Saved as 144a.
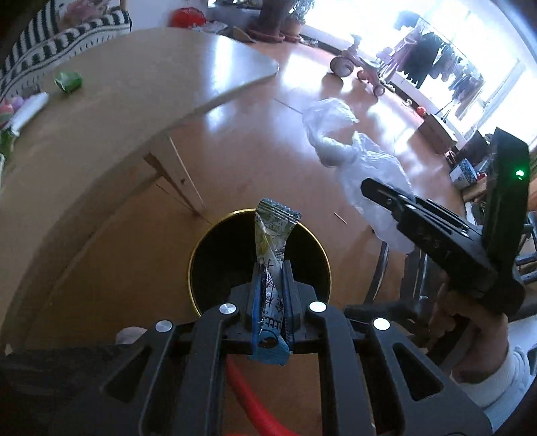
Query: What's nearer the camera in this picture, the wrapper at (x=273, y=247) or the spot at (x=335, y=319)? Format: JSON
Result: {"estimate": "spot at (x=335, y=319)"}
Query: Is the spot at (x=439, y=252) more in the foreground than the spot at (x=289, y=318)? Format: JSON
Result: {"estimate": false}
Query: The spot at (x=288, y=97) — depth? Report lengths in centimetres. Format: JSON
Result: {"estimate_cm": 112.6}
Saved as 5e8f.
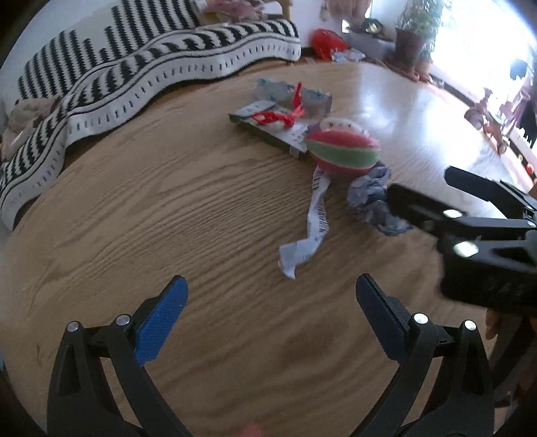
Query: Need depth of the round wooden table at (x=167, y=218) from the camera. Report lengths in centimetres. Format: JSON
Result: {"estimate_cm": 16.2}
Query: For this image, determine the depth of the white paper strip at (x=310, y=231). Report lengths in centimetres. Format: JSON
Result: {"estimate_cm": 13.4}
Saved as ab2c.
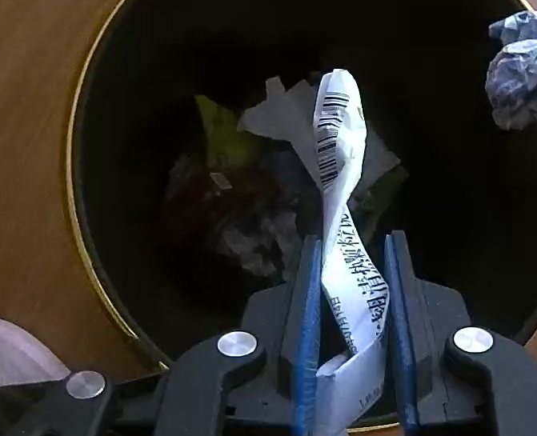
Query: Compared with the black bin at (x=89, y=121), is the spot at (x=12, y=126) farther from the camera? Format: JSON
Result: {"estimate": true}
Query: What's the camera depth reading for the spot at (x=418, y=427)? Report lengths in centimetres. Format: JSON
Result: {"estimate_cm": 6.7}
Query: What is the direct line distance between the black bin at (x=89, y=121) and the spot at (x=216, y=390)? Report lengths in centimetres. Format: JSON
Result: {"estimate_cm": 16.6}
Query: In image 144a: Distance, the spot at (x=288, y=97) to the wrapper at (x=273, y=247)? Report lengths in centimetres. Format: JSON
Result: {"estimate_cm": 126.6}
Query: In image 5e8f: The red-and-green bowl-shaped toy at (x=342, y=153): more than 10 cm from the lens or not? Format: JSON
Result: {"estimate": true}
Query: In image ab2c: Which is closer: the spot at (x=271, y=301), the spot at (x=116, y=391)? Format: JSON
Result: {"estimate": "spot at (x=116, y=391)"}
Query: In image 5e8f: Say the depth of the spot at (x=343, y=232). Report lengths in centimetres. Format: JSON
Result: {"estimate_cm": 15.2}
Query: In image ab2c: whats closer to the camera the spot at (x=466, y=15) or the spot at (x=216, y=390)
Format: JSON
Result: {"estimate": "spot at (x=216, y=390)"}
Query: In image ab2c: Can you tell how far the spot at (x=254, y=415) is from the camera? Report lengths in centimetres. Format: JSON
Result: {"estimate_cm": 7.1}
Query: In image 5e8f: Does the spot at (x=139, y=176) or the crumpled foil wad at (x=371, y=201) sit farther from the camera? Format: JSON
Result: {"estimate": "spot at (x=139, y=176)"}
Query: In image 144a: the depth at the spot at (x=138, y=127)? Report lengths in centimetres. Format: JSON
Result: {"estimate_cm": 17.9}
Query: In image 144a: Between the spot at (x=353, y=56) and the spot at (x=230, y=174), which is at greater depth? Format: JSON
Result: {"estimate": "spot at (x=353, y=56)"}
